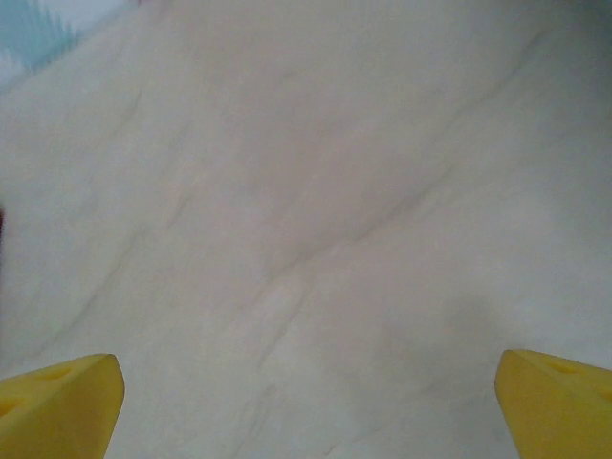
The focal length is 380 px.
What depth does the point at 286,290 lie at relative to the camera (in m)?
0.274

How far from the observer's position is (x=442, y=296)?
233 millimetres

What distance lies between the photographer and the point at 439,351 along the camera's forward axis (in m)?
0.227

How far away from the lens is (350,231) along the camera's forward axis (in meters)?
0.265

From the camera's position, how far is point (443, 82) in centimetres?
26.2

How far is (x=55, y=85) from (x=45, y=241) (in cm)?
19.5

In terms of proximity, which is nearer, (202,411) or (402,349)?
(402,349)

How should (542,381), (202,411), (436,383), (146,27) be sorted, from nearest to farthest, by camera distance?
(542,381) < (436,383) < (202,411) < (146,27)

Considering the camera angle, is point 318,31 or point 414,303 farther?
point 318,31

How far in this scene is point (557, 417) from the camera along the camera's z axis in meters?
0.072

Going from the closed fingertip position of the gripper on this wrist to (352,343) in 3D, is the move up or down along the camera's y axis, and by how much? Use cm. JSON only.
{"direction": "down", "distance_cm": 3.9}

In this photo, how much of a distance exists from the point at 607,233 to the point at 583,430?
0.189 m

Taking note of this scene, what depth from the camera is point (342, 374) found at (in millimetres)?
246

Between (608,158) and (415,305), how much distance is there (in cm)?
14.0

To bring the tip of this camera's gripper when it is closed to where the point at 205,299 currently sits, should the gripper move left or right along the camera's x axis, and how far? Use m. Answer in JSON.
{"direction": "left", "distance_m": 0.078}

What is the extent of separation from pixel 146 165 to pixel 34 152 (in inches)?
7.17

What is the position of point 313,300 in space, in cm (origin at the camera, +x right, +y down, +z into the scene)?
(0.8, 4.9, 26.4)

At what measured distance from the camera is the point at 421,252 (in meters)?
0.243

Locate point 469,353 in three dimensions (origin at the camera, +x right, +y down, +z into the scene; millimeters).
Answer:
(99, 72, 220)

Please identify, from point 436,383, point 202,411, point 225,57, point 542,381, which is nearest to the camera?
point 542,381

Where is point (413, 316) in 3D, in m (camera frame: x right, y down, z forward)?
(0.071, 0.054, 0.237)

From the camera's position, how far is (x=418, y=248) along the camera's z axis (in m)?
0.245

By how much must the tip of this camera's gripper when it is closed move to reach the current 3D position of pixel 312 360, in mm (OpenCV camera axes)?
(6, 53, 163)

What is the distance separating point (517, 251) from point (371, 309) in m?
0.095

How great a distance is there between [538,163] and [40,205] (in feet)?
1.536

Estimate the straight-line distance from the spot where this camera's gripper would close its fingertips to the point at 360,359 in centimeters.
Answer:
16.3

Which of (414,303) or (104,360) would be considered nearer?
(104,360)
